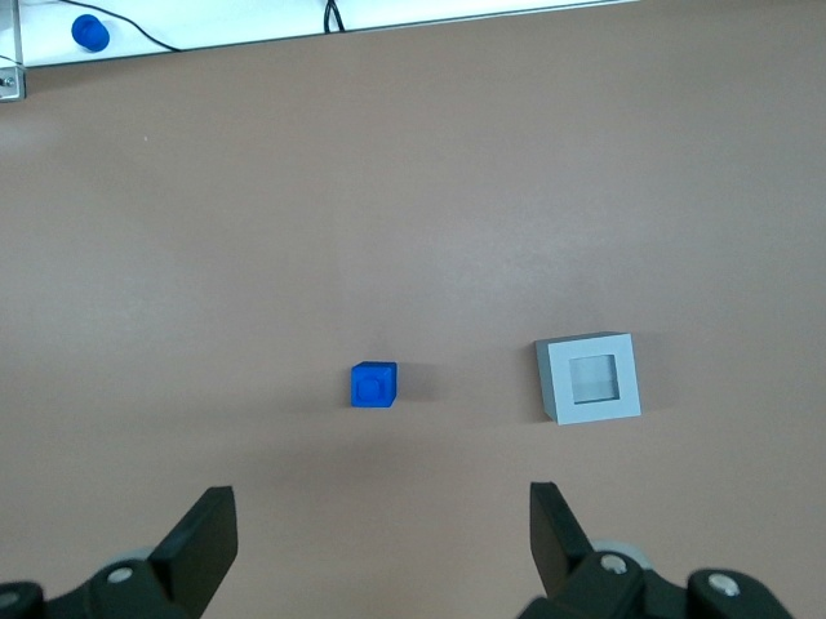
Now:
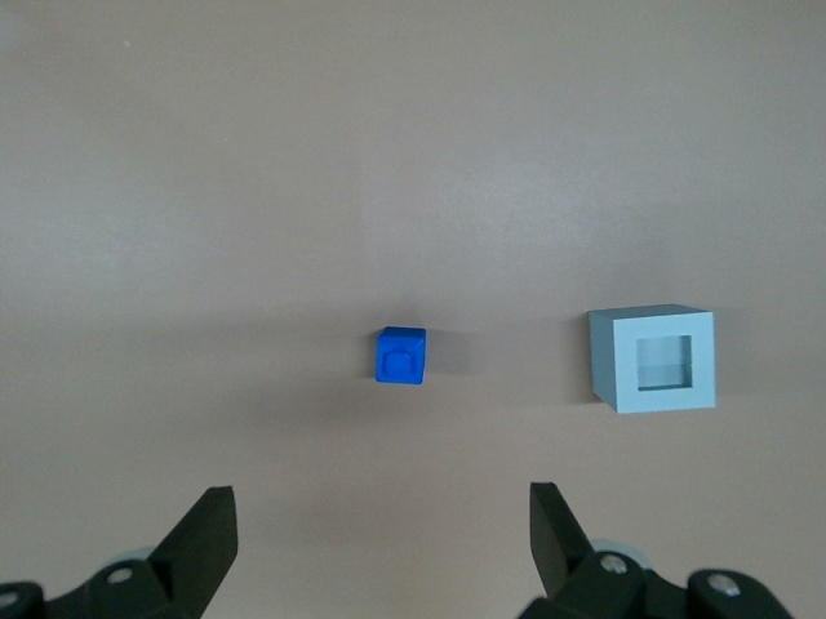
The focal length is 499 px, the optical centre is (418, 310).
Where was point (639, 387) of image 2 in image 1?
[575, 401]
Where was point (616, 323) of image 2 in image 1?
[551, 346]
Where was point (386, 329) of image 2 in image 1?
[362, 363]
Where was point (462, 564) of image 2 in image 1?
[438, 576]
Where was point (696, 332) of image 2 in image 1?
[618, 351]
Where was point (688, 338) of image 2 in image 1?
[612, 357]
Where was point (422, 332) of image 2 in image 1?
[393, 364]
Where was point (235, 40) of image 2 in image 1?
[233, 131]
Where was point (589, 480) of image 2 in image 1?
hidden
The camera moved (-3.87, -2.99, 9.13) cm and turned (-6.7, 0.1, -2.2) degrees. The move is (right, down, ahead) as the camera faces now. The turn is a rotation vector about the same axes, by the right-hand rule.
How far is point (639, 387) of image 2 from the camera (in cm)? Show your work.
Match in image 1: (575, 401)
Lens distortion: small
Without the rotation = (575, 401) rotated by (6.7, -0.1, 2.2) degrees = (569, 347)
Parallax in x = 569 - 639 = -70 px
Pixels from centre = 569 - 418 = 151 px
Depth = (focal length × move right - pixels from centre × move ahead) / parallax = (499 × (-3.87) - 151 × 9.13) / (-70) = (-1931.13 - 1378.63) / (-70) = -3309.76 / (-70) = 47.3 cm
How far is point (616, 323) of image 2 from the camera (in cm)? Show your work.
Match in image 1: (551, 346)
Lens distortion: small
Without the rotation = (551, 346) rotated by (6.7, -0.1, 2.2) degrees = (549, 293)
Parallax in x = 549 - 616 = -67 px
Pixels from centre = 549 - 418 = 131 px
Depth = (focal length × move right - pixels from centre × move ahead) / parallax = (499 × (-3.87) - 131 × 9.13) / (-67) = (-1931.13 - 1196.03) / (-67) = -3127.16 / (-67) = 46.7 cm
